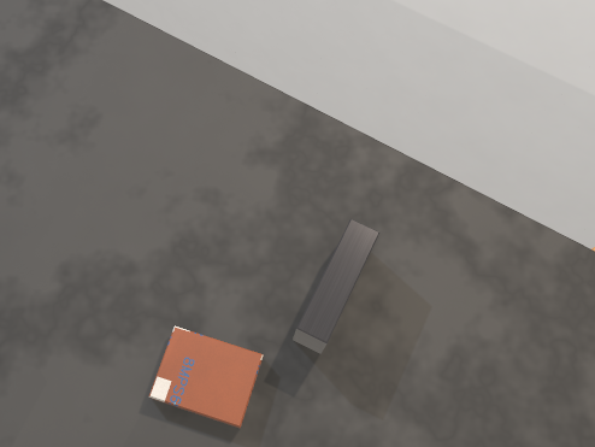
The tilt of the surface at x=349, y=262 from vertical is 90°.
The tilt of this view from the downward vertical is 21°.
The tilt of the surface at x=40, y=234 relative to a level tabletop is 0°.
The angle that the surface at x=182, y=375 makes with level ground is 0°.
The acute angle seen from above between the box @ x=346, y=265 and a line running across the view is 64°.
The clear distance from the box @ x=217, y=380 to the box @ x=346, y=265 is 0.022 m.
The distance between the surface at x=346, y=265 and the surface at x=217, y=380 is 0.104 m.
